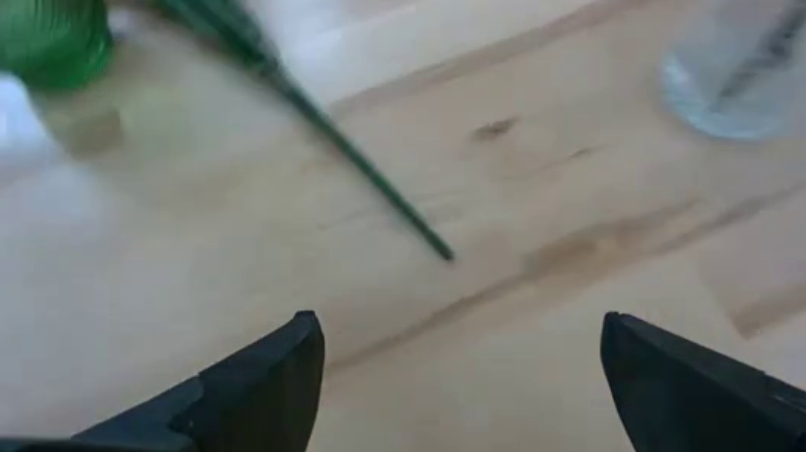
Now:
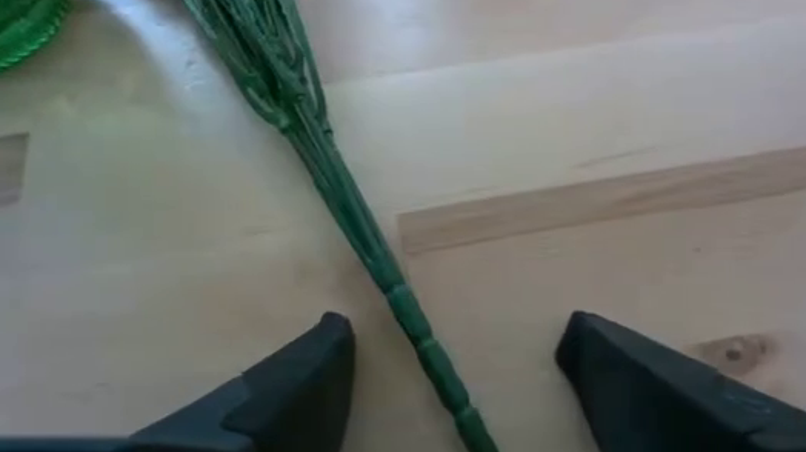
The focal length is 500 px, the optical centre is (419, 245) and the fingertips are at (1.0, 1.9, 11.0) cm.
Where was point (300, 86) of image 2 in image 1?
[263, 50]
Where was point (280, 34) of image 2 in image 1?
[247, 26]
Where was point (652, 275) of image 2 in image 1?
[455, 105]
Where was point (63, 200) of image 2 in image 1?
[157, 136]
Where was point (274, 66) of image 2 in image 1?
[247, 42]
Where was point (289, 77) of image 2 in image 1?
[257, 47]
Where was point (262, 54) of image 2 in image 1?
[239, 38]
